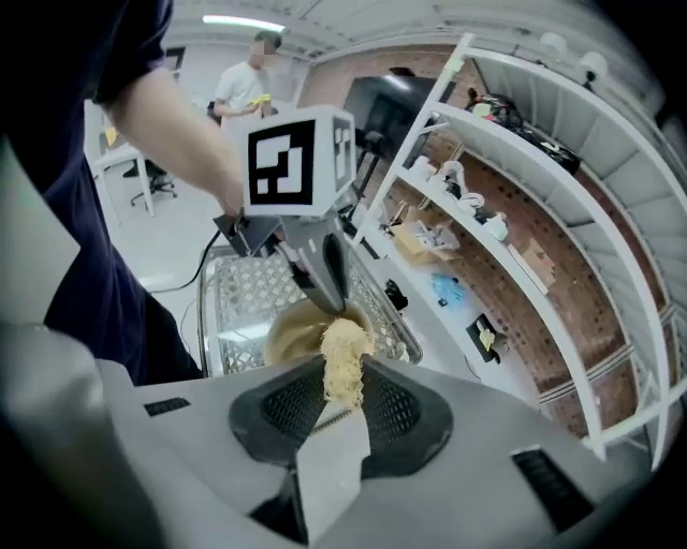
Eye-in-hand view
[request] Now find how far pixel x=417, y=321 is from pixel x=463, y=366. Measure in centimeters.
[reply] ~56.3 cm.
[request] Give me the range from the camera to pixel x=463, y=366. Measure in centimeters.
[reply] ~103.5 cm.
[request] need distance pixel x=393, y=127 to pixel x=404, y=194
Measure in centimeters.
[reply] ~61.4 cm.
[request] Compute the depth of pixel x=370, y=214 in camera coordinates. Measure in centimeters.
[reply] ~104.6 cm.
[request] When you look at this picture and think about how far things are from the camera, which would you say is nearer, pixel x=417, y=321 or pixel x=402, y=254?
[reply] Pixel x=402, y=254.
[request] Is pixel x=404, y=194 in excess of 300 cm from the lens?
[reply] No.
